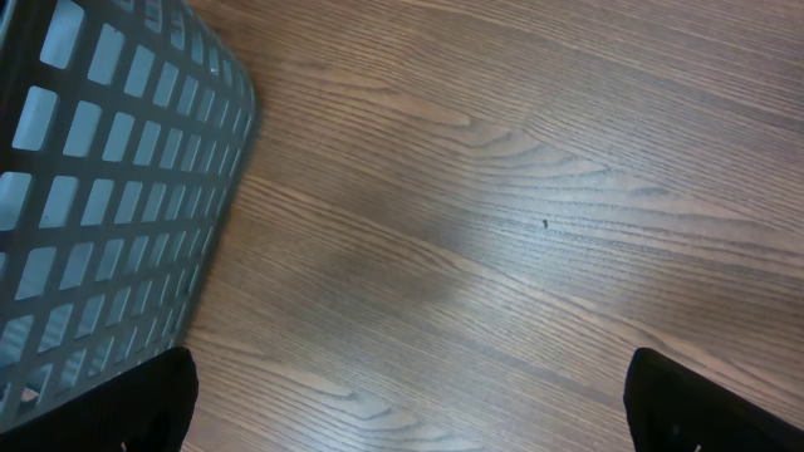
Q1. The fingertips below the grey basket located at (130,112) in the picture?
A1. yes

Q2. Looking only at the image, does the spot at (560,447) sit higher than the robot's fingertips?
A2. no

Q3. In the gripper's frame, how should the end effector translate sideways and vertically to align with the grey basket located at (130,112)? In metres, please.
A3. left by 0.149m and up by 0.032m

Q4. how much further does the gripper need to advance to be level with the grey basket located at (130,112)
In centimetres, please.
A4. 15.4cm

